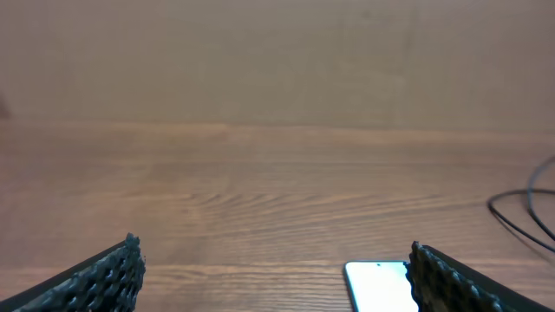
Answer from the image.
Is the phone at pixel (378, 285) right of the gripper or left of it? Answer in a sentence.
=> Aligning the TCP with the phone at pixel (378, 285) requires a shift to the right.
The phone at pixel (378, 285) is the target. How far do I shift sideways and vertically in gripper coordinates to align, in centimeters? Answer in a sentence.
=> In the end effector's frame, pointing the fingers straight at the phone at pixel (378, 285) calls for a shift of 10 cm to the right and 16 cm down.
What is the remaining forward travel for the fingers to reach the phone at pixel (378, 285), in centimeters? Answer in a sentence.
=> The approach-axis offset between the TCP and the phone at pixel (378, 285) is 12 cm.
